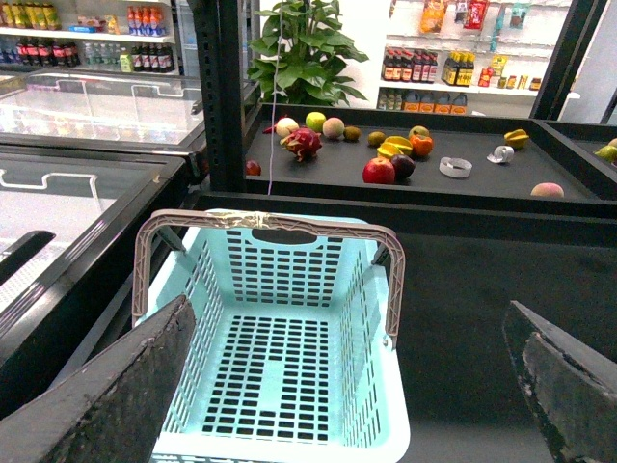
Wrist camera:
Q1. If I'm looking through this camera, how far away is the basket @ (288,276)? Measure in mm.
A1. 693

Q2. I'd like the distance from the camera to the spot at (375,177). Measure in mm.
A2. 1170

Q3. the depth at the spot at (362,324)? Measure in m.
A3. 0.521

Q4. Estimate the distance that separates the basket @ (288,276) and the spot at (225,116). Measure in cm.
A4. 42.6

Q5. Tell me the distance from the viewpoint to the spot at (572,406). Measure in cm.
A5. 7.6

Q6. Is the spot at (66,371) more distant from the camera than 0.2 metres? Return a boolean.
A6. True

